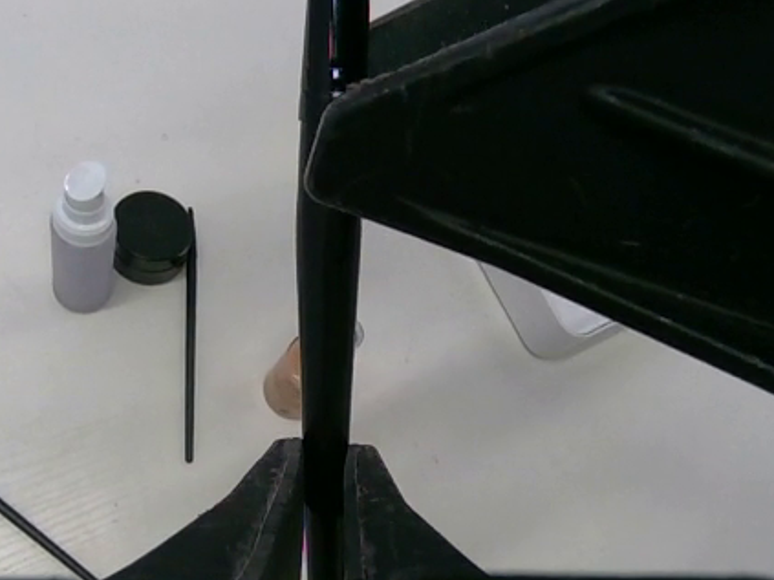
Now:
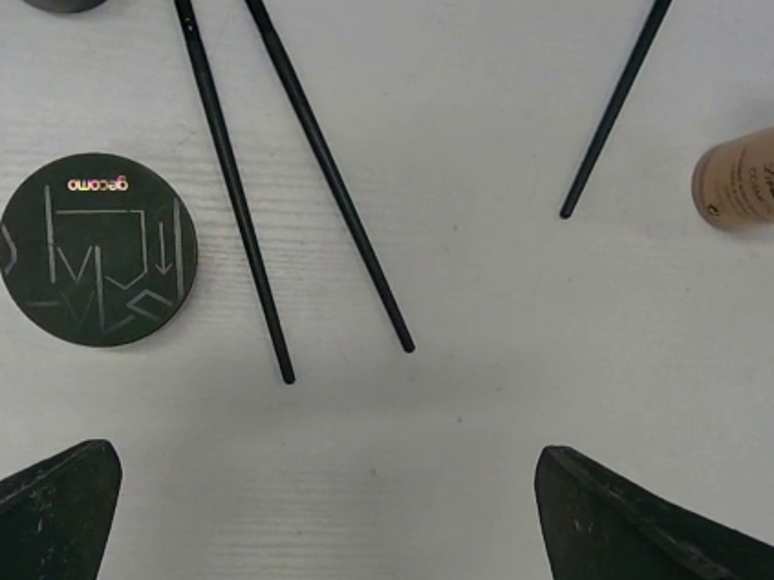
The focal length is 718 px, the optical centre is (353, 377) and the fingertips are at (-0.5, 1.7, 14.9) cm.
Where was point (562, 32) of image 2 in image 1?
[133, 351]
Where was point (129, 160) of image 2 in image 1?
out of view
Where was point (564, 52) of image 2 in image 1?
[140, 362]
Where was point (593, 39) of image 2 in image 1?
[156, 346]
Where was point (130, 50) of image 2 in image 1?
out of view
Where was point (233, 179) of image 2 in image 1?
out of view
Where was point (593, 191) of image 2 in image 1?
[201, 436]
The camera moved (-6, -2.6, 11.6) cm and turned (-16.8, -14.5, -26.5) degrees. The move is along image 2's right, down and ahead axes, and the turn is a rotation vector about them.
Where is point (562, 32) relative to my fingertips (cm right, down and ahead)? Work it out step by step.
In image 1: (133, 351)
Lens distortion: small
Corrected for the turn = (133, 351) rotated by (16.8, 14.5, 26.5) degrees = (392, 85)
Parallax in x = 392 - 562 = -170 px
Pixels from centre = 392 - 353 = 39 px
Depth = (focal length × move right - pixels from centre × move ahead) / parallax = (718 × (-6) - 39 × 11.6) / (-170) = (-4308 - 452.4) / (-170) = -4760.4 / (-170) = 28.0 cm
Right of the camera ≈ 8.3 cm
Down from the camera ≈ -13.6 cm
Offset = (right, down, depth) - fingertips = (8.3, -13.6, 28.0) - (-0.5, 1.7, 14.9) = (8.8, -15.3, 13.1) cm
Would closing now pinch that exact spot? no
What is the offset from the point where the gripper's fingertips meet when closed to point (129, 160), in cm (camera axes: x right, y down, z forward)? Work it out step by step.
In image 1: out of view, so can't triangulate
Depth by eye ≈ 22.5 cm
Right of the camera = (x - centre x) × depth / focal length = (129 - 353) × 22.5 / 718 = -7.0 cm
Down from the camera = (y - centre y) × depth / focal length = (160 - 377) × 22.5 / 718 = -6.8 cm
Offset = (right, down, depth) - fingertips = (-7.0, -6.8, 22.5) - (-0.5, 1.7, 14.9) = (-6.5, -8.5, 7.6) cm
Would closing now pinch that exact spot? no
